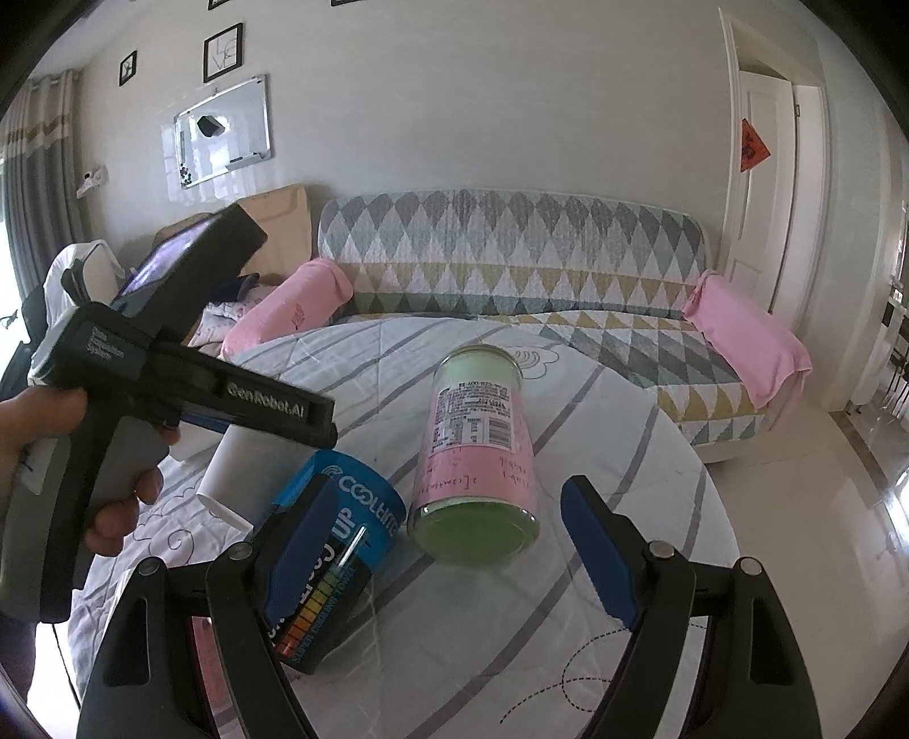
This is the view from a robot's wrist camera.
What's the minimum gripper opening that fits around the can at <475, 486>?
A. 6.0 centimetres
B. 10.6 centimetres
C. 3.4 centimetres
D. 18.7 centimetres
A
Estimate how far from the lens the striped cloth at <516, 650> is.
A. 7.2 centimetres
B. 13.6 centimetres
B
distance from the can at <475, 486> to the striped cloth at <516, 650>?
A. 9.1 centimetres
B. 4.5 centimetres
A
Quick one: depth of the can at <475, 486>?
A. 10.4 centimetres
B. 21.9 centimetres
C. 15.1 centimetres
C
